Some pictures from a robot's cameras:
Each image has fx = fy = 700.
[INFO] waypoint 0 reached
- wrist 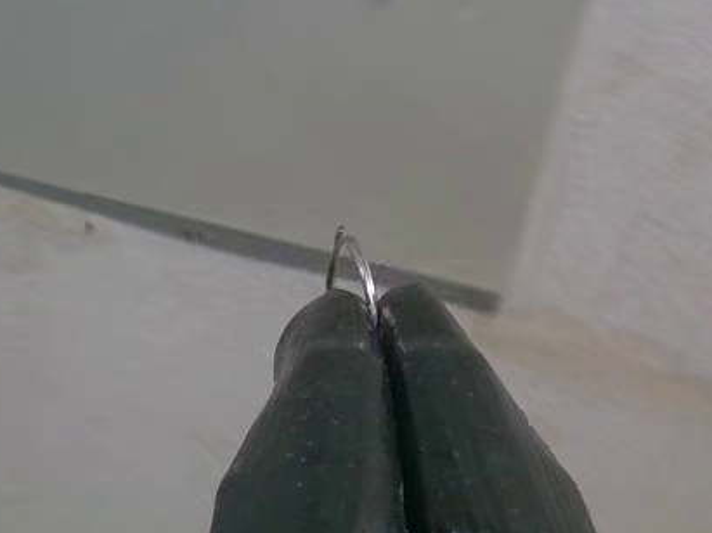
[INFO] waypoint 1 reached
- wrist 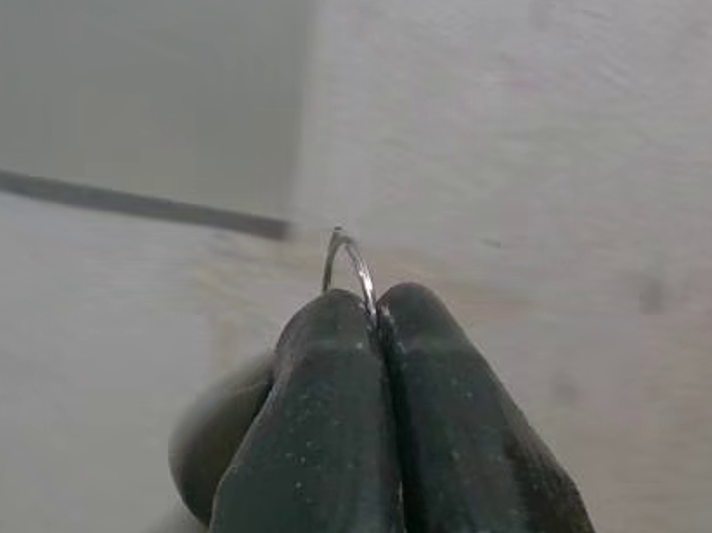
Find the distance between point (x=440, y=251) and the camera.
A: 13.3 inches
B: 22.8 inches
A
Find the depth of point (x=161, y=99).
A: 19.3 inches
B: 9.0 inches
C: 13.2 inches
C
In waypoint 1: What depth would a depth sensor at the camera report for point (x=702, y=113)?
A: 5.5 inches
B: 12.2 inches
B
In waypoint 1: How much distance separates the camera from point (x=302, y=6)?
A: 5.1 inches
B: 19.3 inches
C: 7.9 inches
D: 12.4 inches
D
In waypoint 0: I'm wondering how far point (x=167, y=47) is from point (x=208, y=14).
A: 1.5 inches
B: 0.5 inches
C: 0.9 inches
C
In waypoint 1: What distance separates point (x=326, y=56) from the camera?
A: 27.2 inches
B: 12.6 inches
B
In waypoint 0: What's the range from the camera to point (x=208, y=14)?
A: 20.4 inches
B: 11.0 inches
B
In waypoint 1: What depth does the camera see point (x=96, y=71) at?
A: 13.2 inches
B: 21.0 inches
A
